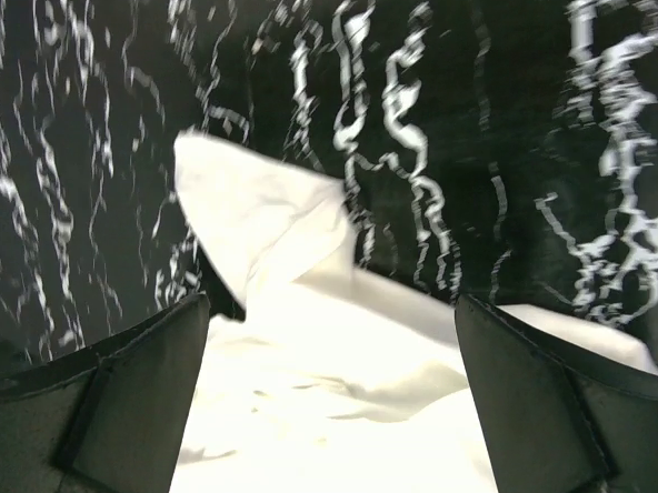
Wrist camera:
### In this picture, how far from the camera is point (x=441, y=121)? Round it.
30cm

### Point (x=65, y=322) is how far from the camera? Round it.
42cm

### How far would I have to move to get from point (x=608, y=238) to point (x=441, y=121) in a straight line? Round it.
13cm

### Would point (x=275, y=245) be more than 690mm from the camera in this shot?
Nope

